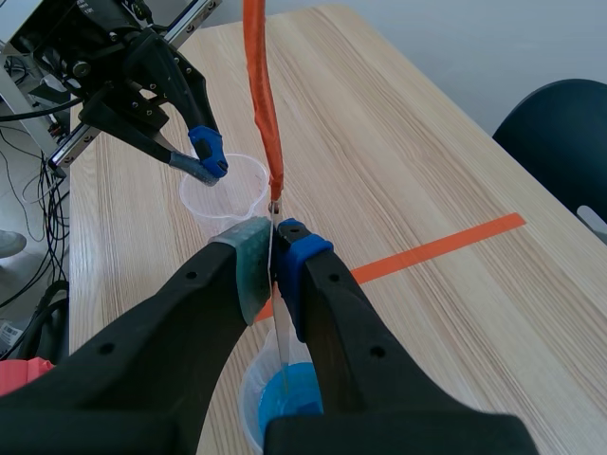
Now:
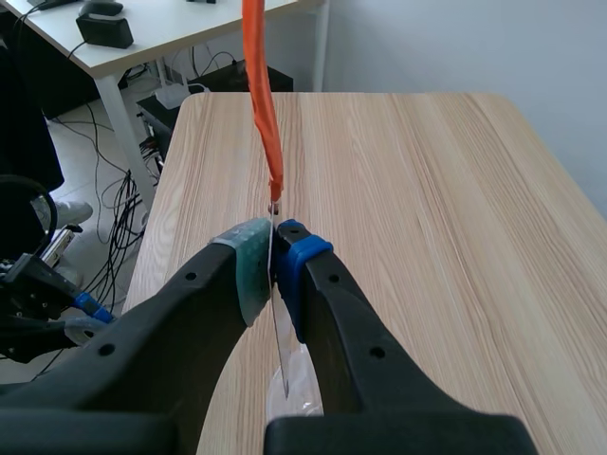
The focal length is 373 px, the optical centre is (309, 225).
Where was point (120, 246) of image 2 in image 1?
[57, 237]
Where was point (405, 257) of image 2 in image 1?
[278, 124]
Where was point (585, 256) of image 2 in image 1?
[406, 94]
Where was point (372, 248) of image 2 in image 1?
[252, 125]
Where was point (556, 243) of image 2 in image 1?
[385, 91]
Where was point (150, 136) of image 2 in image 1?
[52, 123]
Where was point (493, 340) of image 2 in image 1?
[345, 156]
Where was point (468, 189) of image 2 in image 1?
[319, 72]
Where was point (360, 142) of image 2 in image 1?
[232, 59]
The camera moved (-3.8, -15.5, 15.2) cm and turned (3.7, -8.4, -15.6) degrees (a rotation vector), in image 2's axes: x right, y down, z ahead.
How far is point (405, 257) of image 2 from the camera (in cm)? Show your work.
In image 1: (278, 124)
Lens distortion: small
Without the rotation = (278, 124) rotated by (-3.7, 8.4, 15.6) degrees = (357, 152)
Shift in y = 152 - 257 = -105 px
Pixels from centre = 152 - 225 = -73 px
Depth = (focal length * move down - pixels from centre * move ahead) / shift = (373 * (-15.5) - (-73) * 15.2) / (-105) = (-5781.5 - (-1109.6)) / (-105) = -4671.9 / (-105) = 44.5 cm
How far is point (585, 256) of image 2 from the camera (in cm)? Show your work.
In image 1: (406, 94)
Lens distortion: small
Without the rotation = (406, 94) rotated by (-3.7, 8.4, 15.6) degrees = (495, 153)
Shift in y = 153 - 256 = -103 px
Pixels from centre = 153 - 225 = -72 px
Depth = (focal length * move down - pixels from centre * move ahead) / shift = (373 * (-15.5) - (-72) * 15.2) / (-103) = (-5781.5 - (-1094.4)) / (-103) = -4687.1 / (-103) = 45.5 cm
